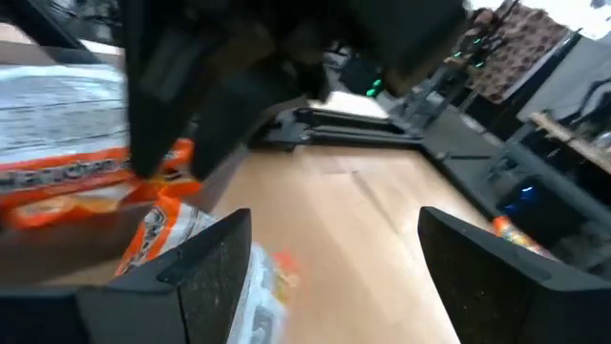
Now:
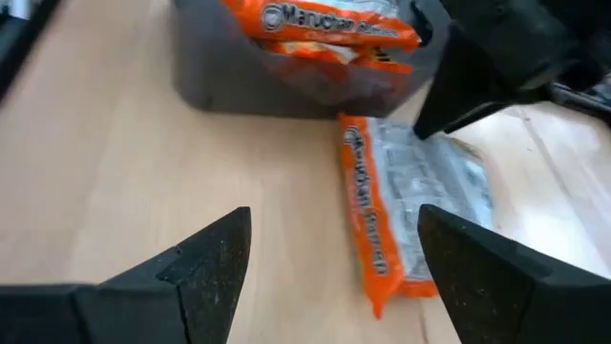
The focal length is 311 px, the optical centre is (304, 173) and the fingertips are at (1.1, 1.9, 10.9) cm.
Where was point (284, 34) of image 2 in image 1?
[15, 200]
